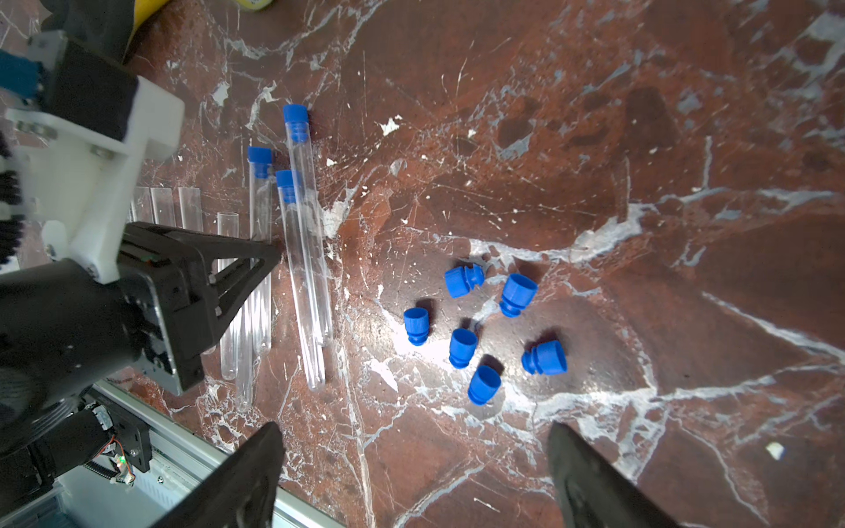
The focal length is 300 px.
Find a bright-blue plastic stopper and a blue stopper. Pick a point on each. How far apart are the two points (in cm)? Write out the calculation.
Bright-blue plastic stopper: at (544, 360), depth ~ 15.5 cm
Blue stopper: at (520, 288), depth ~ 15.4 cm
Gap across the image ~ 3.7 cm
Depth gap = 15.5 - 15.4 = 0.1 cm
Total distance = sqrt(gap across the image**2 + depth gap**2) = sqrt(3.7**2 + 0.1**2) = 3.7 cm
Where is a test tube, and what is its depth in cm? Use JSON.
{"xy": [309, 207], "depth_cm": 21.8}
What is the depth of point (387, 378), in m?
0.218
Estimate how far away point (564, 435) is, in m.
0.086
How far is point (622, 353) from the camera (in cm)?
15.3
